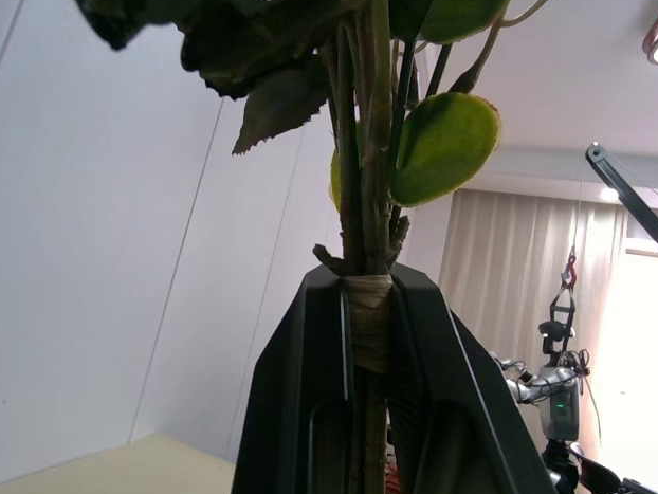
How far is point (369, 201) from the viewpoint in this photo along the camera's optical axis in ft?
0.282

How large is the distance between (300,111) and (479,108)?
0.039 metres

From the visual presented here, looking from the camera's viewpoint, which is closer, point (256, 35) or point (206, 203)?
point (256, 35)

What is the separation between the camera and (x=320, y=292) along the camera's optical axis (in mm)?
79

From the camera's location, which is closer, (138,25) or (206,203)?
(138,25)

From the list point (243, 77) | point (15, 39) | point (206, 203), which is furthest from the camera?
point (206, 203)

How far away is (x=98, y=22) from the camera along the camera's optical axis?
0.070 m

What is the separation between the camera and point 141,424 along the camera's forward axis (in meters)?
0.783

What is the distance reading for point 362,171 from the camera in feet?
0.283

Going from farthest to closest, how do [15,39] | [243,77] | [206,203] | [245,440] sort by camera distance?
[206,203], [15,39], [243,77], [245,440]

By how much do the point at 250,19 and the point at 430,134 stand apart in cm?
4.0

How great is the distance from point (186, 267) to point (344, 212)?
782 mm

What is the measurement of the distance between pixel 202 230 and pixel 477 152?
2.657ft

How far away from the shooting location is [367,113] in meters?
0.083

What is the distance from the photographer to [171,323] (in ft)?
2.659

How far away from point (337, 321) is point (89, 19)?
66 mm

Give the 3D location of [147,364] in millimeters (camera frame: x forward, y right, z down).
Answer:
(770, -335, 217)

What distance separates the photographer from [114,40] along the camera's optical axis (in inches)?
2.81

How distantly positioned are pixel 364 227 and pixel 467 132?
28 millimetres

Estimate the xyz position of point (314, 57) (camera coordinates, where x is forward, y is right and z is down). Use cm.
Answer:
(8.9, -0.3, -4.1)

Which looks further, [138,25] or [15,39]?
[15,39]

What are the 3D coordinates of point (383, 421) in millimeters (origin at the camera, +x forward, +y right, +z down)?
(86, 11, 36)

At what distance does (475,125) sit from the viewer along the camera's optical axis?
0.082 meters
